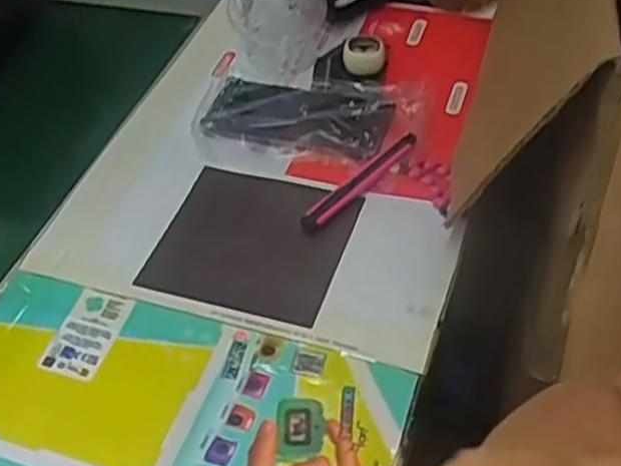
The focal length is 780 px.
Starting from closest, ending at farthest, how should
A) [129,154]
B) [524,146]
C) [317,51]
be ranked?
[524,146], [129,154], [317,51]

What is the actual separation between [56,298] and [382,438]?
0.271 meters

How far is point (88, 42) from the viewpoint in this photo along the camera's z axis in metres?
0.931

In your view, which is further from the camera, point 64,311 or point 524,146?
point 64,311

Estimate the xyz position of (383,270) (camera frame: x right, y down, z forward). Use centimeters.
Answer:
(5.6, 2.9, 60.8)

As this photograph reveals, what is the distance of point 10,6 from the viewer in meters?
0.837

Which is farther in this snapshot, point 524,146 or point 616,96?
point 524,146

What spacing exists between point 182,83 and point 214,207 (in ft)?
0.408

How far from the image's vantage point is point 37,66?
2.831 feet

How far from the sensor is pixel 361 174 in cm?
64.4

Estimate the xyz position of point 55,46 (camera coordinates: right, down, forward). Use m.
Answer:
(-0.295, -0.216, 0.898)

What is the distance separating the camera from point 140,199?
2.191 feet

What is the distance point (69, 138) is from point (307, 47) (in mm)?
282

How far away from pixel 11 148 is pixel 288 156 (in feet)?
1.009

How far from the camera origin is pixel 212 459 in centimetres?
50.1

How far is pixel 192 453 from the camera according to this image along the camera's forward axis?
0.504m

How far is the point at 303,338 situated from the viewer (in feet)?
1.831

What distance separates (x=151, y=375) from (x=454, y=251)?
240mm

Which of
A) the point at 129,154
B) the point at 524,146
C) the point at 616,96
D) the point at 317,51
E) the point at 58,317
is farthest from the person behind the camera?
the point at 317,51

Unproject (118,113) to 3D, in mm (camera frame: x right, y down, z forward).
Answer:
(-214, -133, 869)

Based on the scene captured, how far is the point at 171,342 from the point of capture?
0.563 m

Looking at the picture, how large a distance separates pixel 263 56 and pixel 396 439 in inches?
16.21

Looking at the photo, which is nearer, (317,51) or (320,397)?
(320,397)
